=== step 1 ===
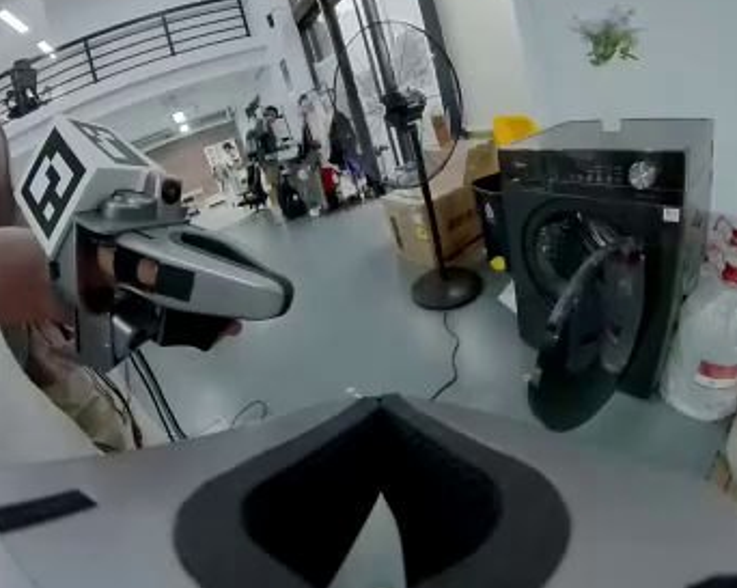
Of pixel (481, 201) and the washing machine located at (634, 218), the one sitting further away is pixel (481, 201).
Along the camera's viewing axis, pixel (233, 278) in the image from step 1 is 17 cm out.
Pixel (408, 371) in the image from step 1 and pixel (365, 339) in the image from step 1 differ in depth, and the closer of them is pixel (408, 371) in the image from step 1.
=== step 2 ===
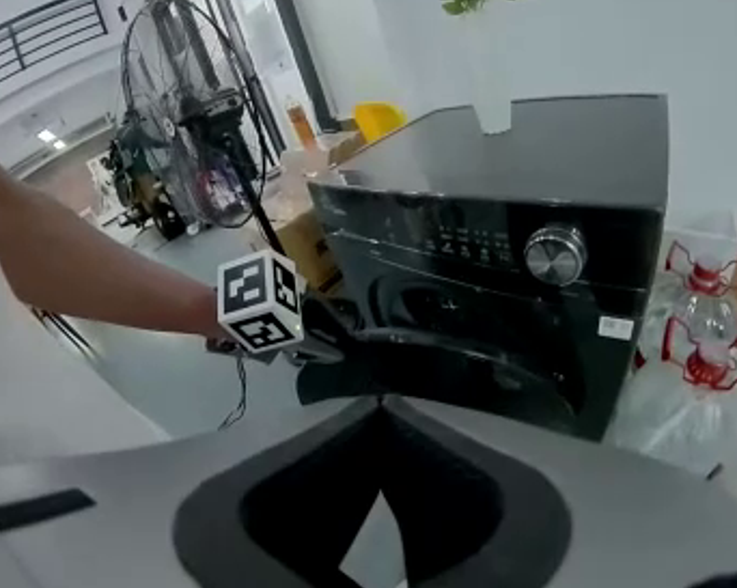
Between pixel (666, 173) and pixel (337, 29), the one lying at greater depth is pixel (337, 29).
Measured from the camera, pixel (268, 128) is 240 cm away.
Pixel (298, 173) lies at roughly 169 cm from the camera.
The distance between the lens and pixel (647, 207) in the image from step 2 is 23 cm.
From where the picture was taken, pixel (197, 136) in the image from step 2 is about 91 cm away.
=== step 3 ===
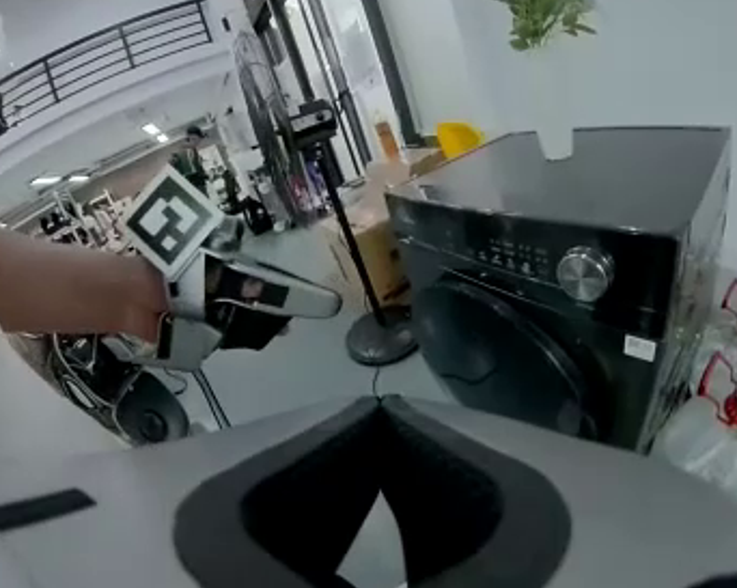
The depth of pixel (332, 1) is 189 cm.
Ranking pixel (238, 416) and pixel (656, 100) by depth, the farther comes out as pixel (238, 416).
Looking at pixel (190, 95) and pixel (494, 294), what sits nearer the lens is pixel (494, 294).
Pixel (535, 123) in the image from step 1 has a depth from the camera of 143 cm.
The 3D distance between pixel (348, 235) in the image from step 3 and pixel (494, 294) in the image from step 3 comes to 90 cm.
